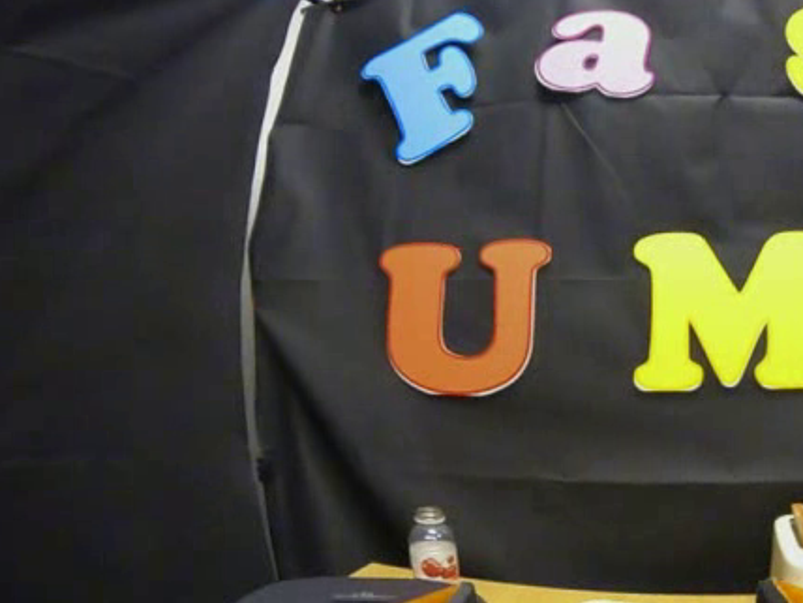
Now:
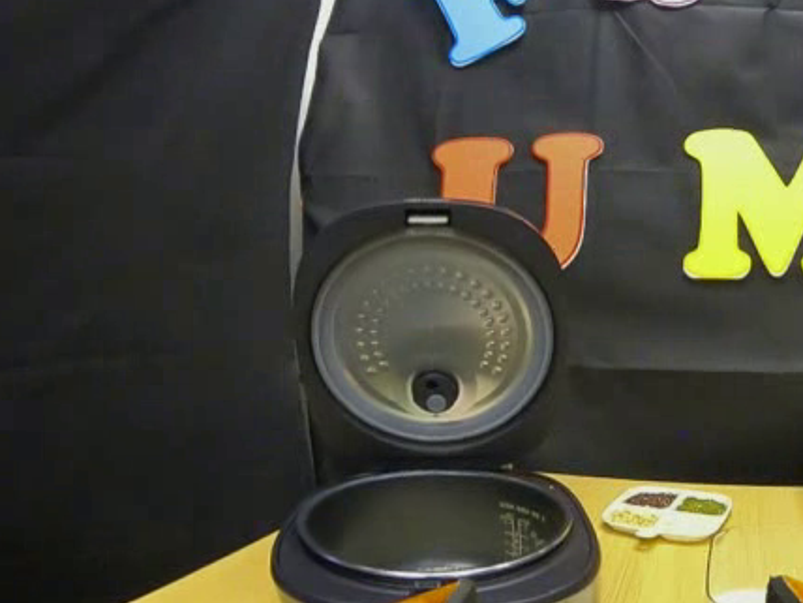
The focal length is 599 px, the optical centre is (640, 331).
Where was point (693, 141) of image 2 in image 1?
[643, 246]
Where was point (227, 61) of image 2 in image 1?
[176, 153]
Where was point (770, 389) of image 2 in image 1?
[724, 500]
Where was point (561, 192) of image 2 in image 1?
[510, 302]
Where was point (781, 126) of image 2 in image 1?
[733, 227]
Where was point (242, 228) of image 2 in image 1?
[194, 328]
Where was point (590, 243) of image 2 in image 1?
[538, 356]
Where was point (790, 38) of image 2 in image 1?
[743, 128]
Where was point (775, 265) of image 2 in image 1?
[728, 376]
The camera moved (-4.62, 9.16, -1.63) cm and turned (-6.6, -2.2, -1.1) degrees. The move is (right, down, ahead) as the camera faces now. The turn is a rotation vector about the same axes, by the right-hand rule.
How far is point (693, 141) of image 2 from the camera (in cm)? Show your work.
Same point in image 1: (643, 246)
Lens distortion: too large to triangulate
Estimated depth ~ 94.9 cm
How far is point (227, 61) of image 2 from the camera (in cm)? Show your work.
Same point in image 1: (176, 153)
Lens distortion: too large to triangulate
Estimated depth ~ 80.0 cm
